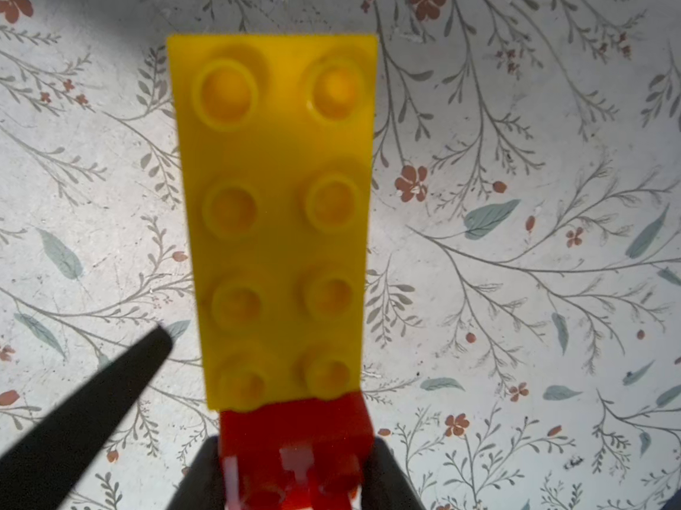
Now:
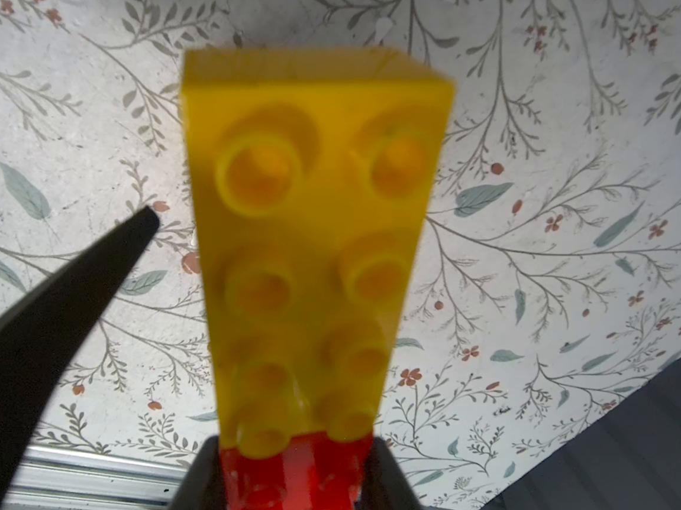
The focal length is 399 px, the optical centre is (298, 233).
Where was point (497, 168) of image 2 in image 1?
[500, 186]
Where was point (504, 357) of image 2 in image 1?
[559, 395]
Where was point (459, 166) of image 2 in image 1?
[460, 189]
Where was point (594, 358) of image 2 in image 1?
[668, 389]
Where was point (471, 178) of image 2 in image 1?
[474, 199]
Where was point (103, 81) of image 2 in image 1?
[123, 148]
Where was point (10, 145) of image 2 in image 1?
[48, 213]
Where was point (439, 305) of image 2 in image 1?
[471, 337]
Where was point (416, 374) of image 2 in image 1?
[462, 421]
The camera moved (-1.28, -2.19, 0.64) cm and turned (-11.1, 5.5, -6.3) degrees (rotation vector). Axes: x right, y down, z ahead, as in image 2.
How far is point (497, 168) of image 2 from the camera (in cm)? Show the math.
Same point in image 1: (500, 186)
Lens distortion: small
With the camera's turn undone = (500, 186) rotated by (11.1, -5.5, 6.3) degrees = (468, 130)
Disparity in y = 130 - 168 = -38 px
Pixels from centre = 130 - 233 = -103 px
Depth = (focal length * move down - pixels from centre * move ahead) / disparity = (399 * (-2.19) - (-103) * 0.64) / (-38) = (-873.81 - (-65.92)) / (-38) = -807.89 / (-38) = 21.3 cm
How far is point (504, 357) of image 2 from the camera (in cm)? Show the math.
Same point in image 1: (559, 395)
Lens distortion: small, but non-square pixels can throw off triangulation
Estimated depth: about 30.1 cm
